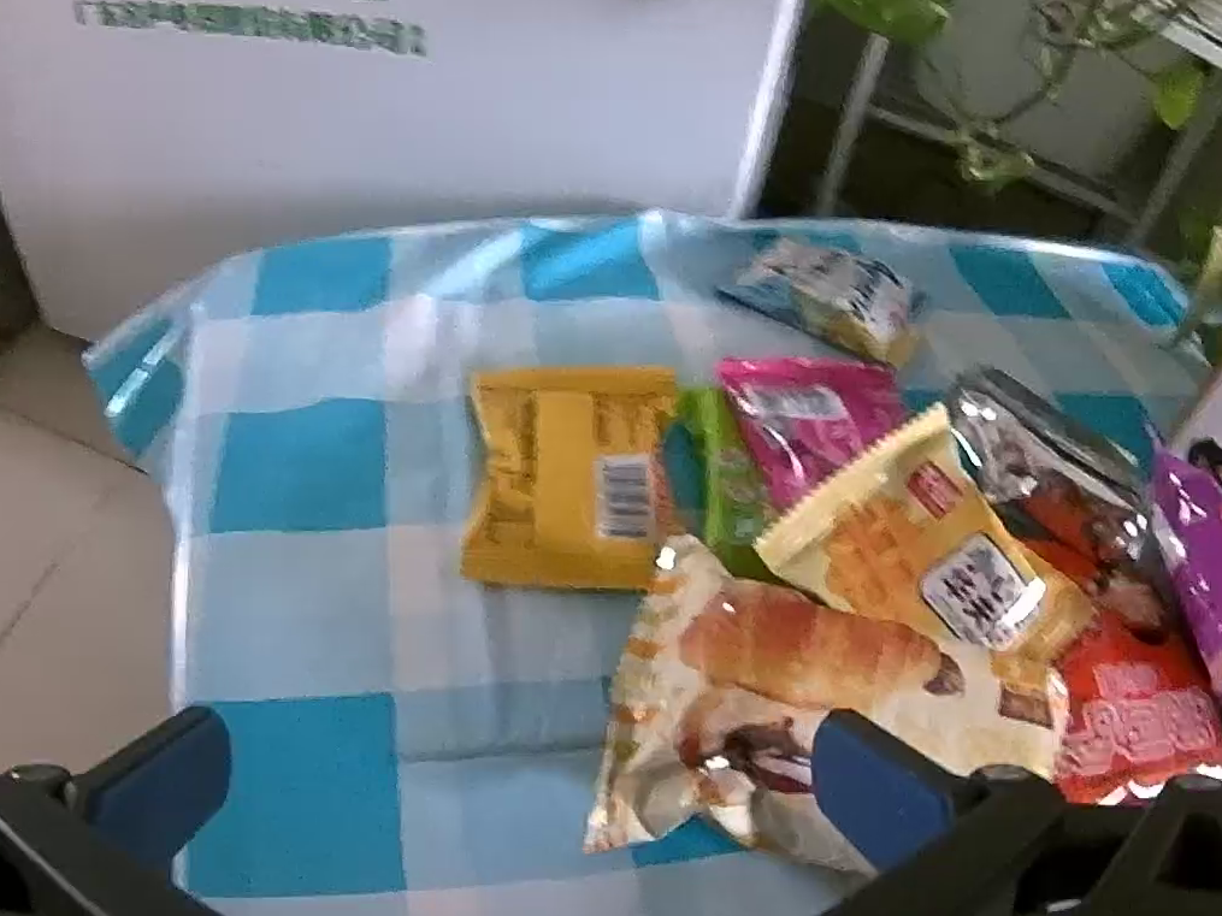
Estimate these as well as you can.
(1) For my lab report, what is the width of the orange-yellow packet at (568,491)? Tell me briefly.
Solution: roughly 5.1 centimetres
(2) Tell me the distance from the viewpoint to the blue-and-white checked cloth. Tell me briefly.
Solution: 23.2 centimetres.
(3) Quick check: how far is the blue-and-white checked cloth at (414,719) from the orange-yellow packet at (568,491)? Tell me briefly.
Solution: About 8.0 centimetres, straight-line.
